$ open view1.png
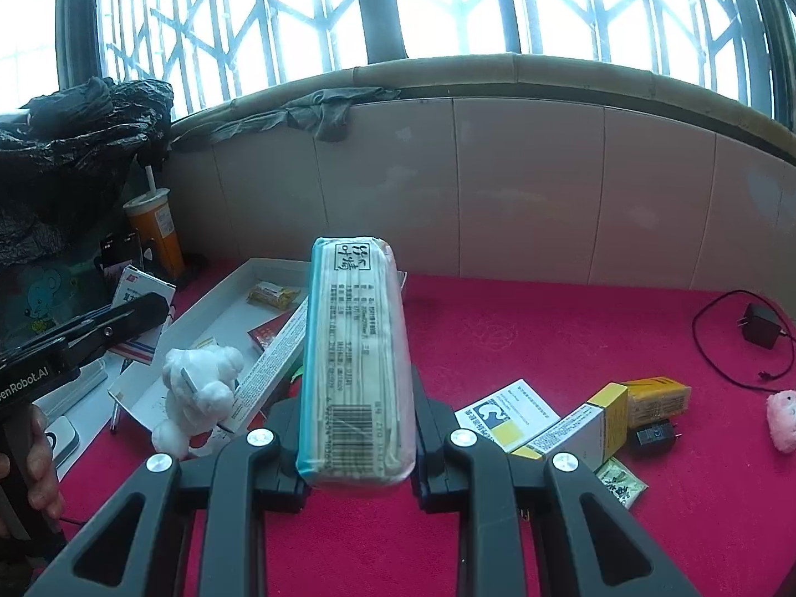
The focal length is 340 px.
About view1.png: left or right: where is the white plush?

left

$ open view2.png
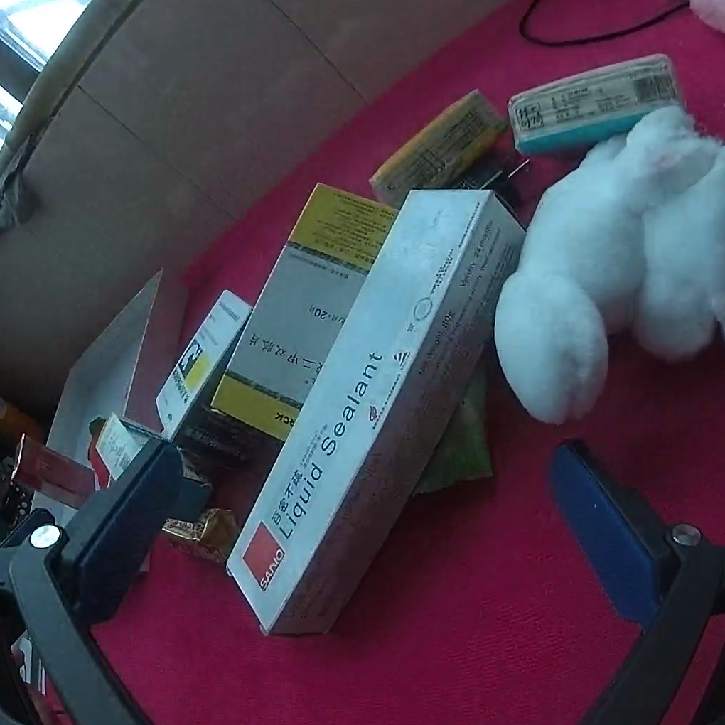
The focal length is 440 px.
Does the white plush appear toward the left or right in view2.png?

right

